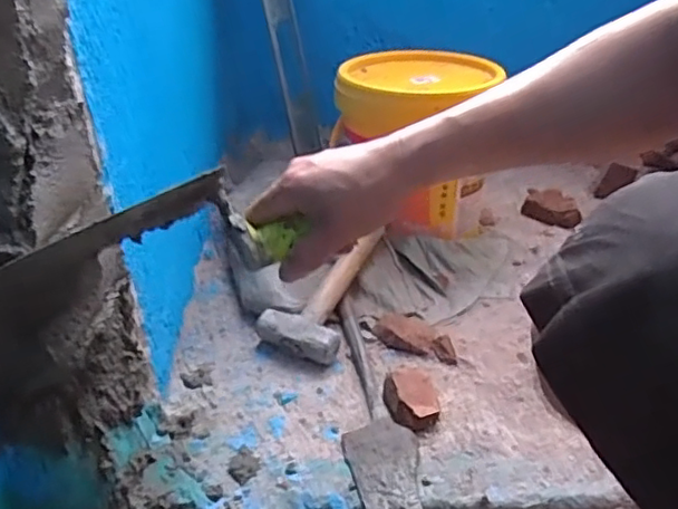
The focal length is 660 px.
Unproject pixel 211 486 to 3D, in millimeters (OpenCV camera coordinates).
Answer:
(-124, 226, 648)

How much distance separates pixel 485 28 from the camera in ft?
4.193

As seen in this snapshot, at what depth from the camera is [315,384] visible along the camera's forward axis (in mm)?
775

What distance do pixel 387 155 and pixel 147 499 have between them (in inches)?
15.16

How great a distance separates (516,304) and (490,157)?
43.7 cm

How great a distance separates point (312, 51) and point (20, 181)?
2.855 feet

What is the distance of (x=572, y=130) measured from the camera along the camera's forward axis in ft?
1.561

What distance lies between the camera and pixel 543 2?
126.3 cm

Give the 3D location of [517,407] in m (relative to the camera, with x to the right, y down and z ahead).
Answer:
(0.198, 0.170, 0.737)

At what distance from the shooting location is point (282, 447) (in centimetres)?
69.5

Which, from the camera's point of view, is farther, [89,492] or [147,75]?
[147,75]

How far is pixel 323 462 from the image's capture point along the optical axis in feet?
2.211

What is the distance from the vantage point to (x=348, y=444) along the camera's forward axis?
68.4cm

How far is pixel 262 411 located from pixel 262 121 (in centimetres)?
69.1

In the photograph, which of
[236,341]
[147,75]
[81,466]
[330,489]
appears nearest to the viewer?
[81,466]

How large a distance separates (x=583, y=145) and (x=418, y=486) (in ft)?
1.171

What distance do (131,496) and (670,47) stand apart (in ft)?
1.866

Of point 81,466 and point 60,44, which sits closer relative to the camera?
point 60,44

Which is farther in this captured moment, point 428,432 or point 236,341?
point 236,341

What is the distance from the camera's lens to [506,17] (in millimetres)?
1271

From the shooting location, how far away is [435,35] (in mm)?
1285

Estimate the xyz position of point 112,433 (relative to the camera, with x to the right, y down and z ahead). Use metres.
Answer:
(-0.204, 0.161, 0.597)

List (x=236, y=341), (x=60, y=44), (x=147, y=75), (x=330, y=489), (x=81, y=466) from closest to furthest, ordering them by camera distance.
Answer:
(x=60, y=44)
(x=81, y=466)
(x=330, y=489)
(x=147, y=75)
(x=236, y=341)
